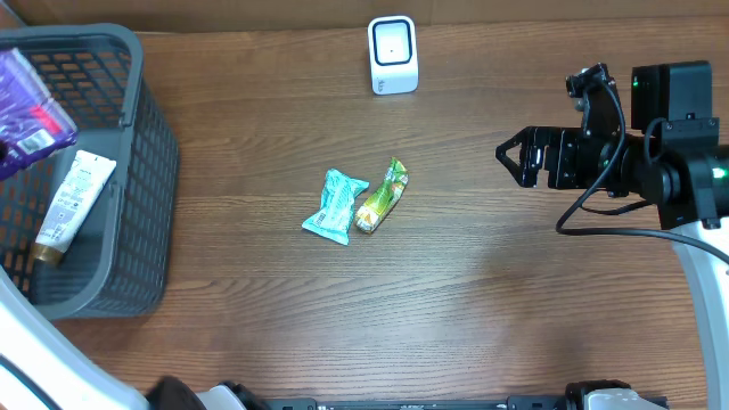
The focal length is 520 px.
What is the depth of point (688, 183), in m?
0.406
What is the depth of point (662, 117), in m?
0.464
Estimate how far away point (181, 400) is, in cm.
45.9
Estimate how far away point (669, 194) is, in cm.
42.0
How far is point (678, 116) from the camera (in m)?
0.452
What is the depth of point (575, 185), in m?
0.571
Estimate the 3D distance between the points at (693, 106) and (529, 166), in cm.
16.1
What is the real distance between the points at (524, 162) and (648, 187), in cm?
14.8
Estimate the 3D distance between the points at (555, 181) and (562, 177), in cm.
1.0
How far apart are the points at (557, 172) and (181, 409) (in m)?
0.432
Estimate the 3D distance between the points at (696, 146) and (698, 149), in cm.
4.2
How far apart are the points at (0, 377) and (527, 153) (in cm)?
50.7
